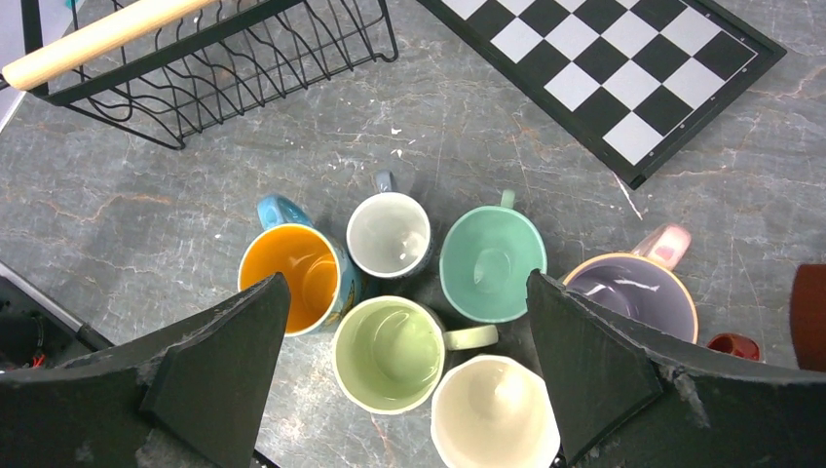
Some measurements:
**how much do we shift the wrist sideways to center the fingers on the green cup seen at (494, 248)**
8.0 cm right

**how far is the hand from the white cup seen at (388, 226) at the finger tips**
about 21.6 cm

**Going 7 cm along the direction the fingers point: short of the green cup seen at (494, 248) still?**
yes

